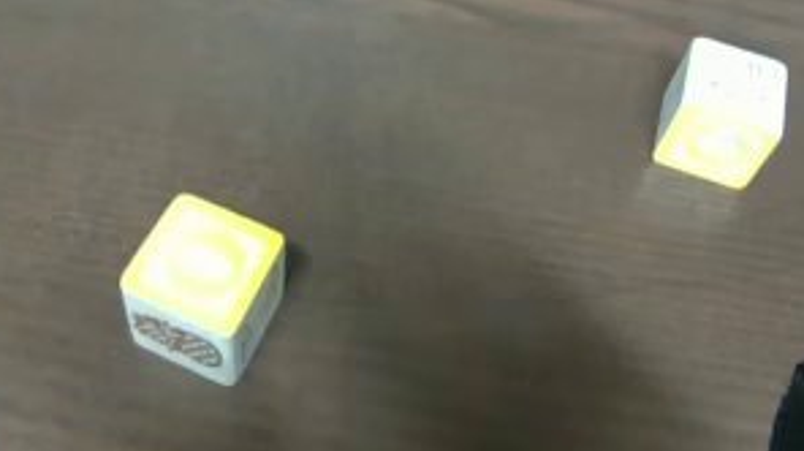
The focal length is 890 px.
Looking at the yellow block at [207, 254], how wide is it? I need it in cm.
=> About 2.9 cm across.
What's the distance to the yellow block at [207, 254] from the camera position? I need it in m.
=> 0.209 m, roughly.
